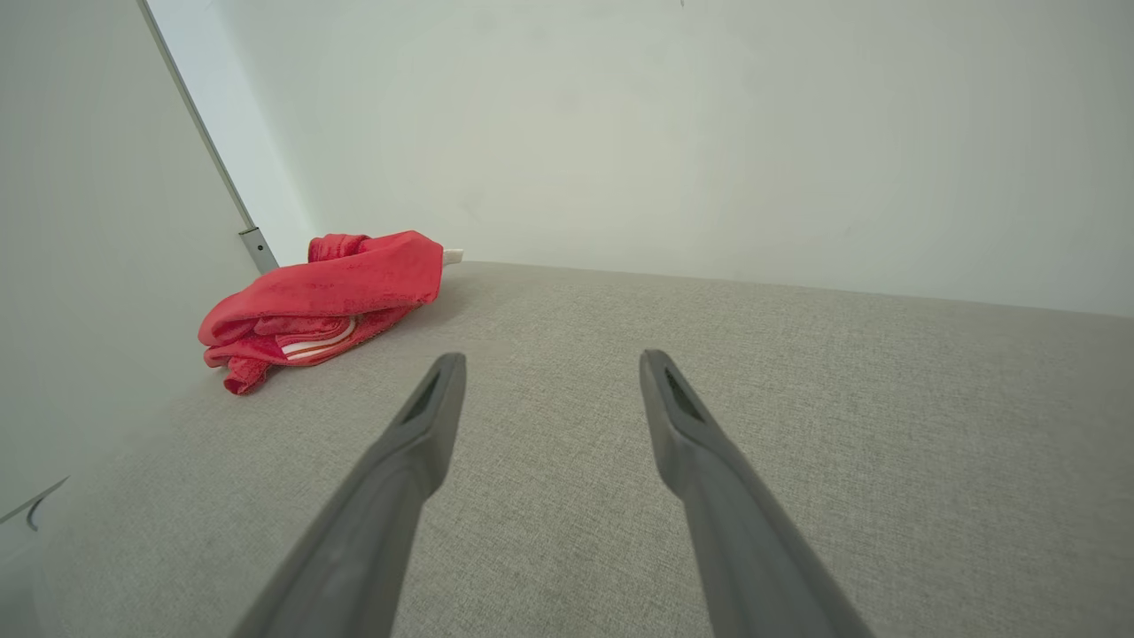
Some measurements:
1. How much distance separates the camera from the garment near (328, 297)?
I'd say 36.4 cm.
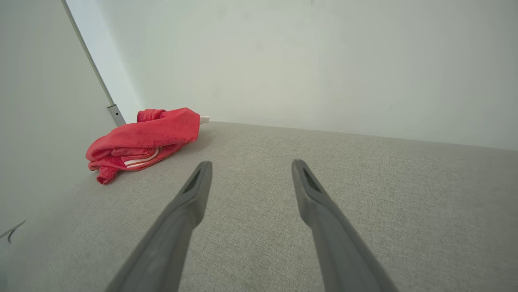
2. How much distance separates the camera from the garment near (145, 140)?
I'd say 35.4 cm.
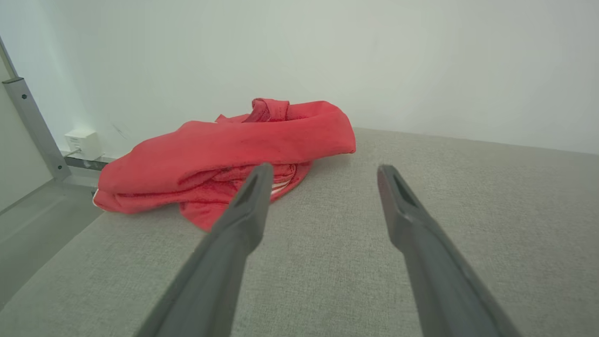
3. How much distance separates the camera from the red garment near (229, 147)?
I'd say 26.6 cm.
